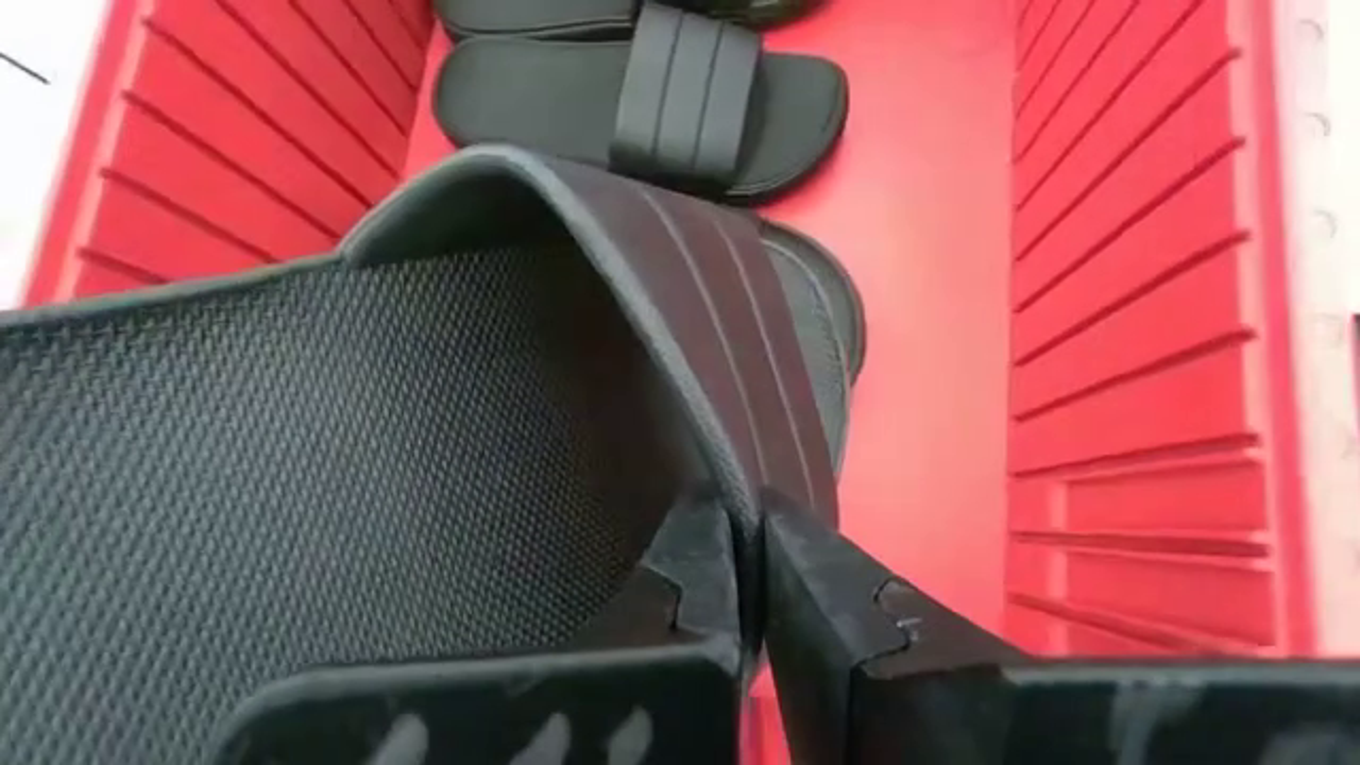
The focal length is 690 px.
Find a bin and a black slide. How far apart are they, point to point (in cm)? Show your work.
Bin: at (1069, 209), depth ~ 33.5 cm
Black slide: at (706, 115), depth ~ 39.0 cm
Offset in the image plane ~ 18.9 cm
Depth offset = 39.0 - 33.5 = 5.5 cm
Total distance = sqrt(offset in the image plane**2 + depth offset**2) = sqrt(18.9**2 + 5.5**2) = 19.7 cm
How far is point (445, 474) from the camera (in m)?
0.15
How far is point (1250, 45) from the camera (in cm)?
22.1
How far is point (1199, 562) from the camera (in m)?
0.22
